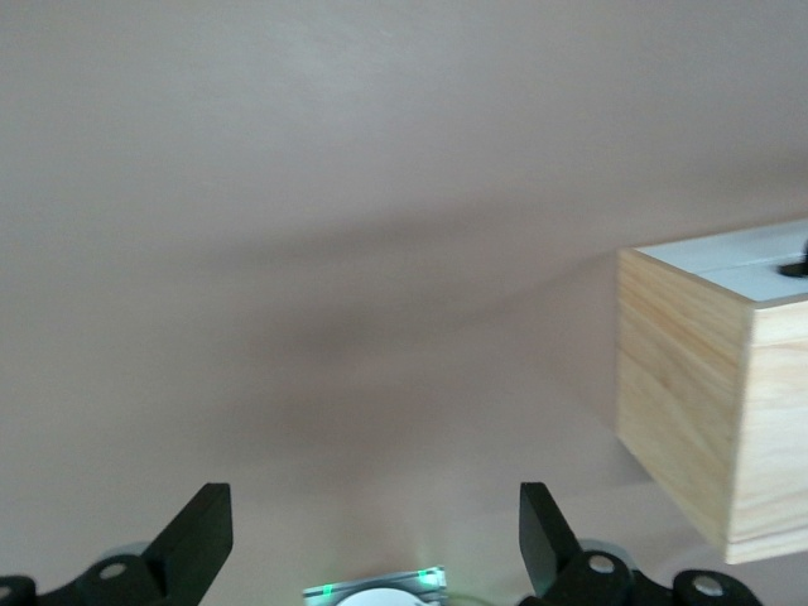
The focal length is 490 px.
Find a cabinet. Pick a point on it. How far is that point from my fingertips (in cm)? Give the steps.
Where the fingertips would meet: at (377, 493), depth ≈ 16.4 cm
Cabinet: at (707, 405), depth ≈ 44.2 cm
Ahead = object depth - fingertip depth = 44.2 - 16.4 = 27.8 cm
Right of the fingertips ≈ 28.3 cm
Down from the fingertips ≈ 2.7 cm
Distance = √(ahead² + right² + down²) = √(27.8² + 28.3² + 2.7²) = 39.8 cm
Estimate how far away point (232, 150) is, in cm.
47.5
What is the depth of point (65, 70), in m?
0.437
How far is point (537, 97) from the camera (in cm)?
48.8
